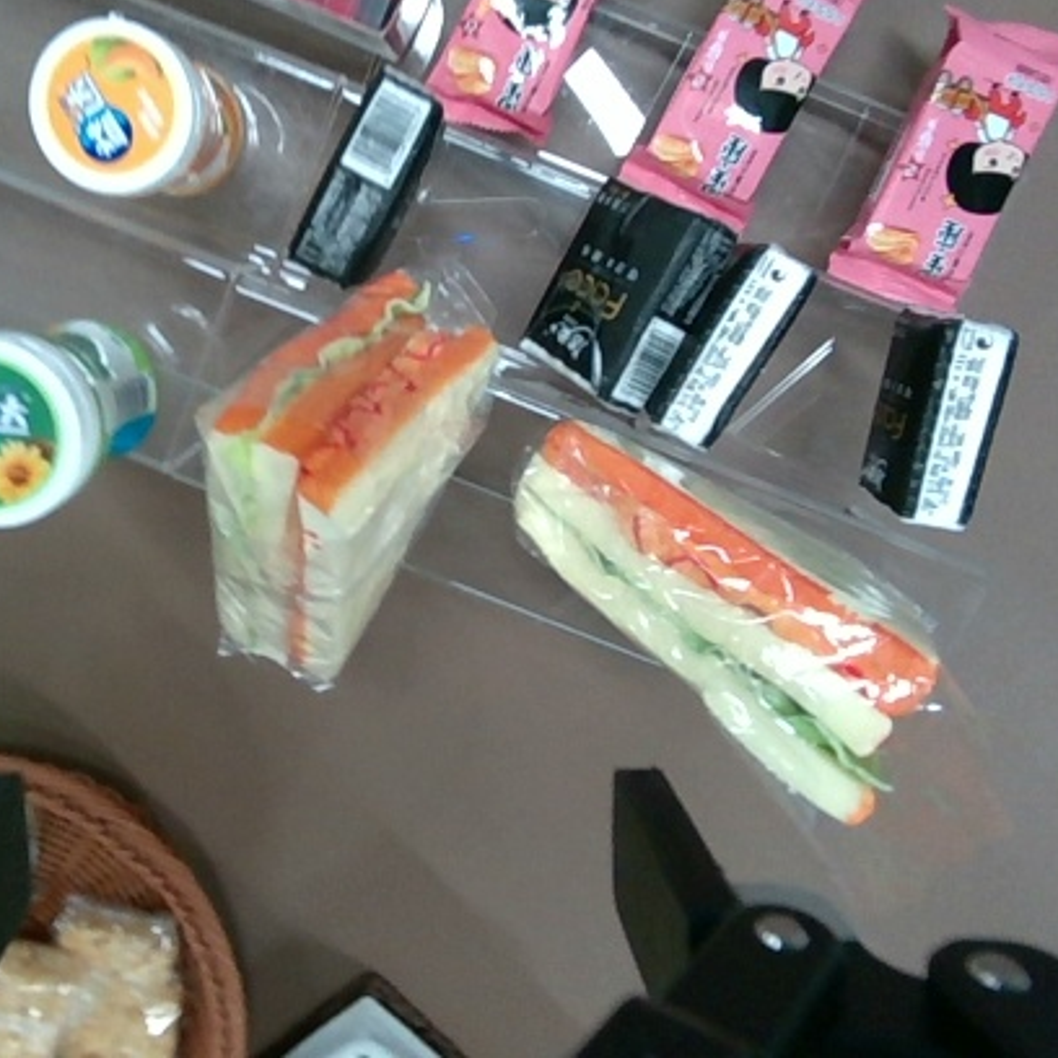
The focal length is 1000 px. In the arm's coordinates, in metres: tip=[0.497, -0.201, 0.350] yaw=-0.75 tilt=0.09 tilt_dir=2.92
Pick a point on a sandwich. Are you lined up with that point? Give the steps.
Sandwich: pixel (735, 618)
Where the gripper would land: (400, 530)
Offset right in the image ≈ 0.098 m
Offset up in the image ≈ -0.024 m
Image right, in the arm's axes = (cos(yaw), sin(yaw)) = (cos(-0.75), sin(-0.75)) = (0.732, -0.682)
Image up, in the arm's axes = (-sin(yaw), cos(yaw)) = (0.682, 0.732)
Move = offset right × image right + offset up × image up = 0.098 × (0.732, -0.682) + (-0.024) × (0.682, 0.732) = (0.055, -0.084) m
Goal = tip + move = (0.497, -0.201) + (0.055, -0.084) = (0.552, -0.285) m
Distance to move = √(0.055² + (-0.084)²) = 0.100 m
Lined up (within 0.02 m)? 0.100 ≥ 0.02, so no
